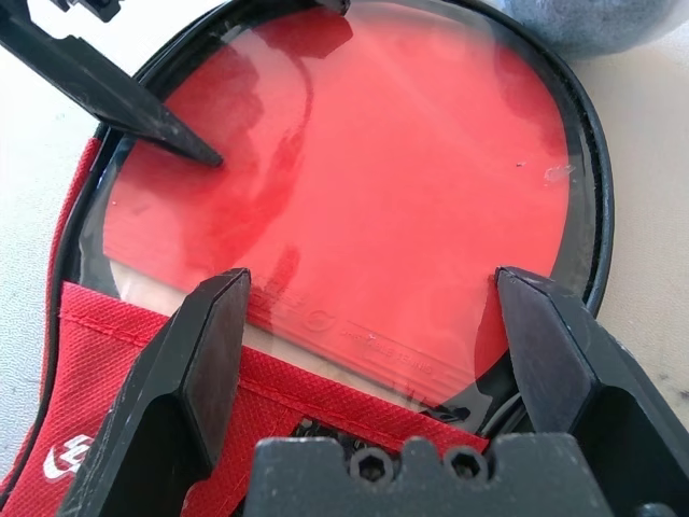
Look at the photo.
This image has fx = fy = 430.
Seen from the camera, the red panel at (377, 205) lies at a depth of 147 millimetres.
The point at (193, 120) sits 162 millimetres from the camera.
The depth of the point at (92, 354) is 118 millimetres.
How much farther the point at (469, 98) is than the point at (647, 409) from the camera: 92 millimetres.
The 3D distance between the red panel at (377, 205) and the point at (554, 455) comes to 100 millimetres.
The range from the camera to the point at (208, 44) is 174 millimetres.
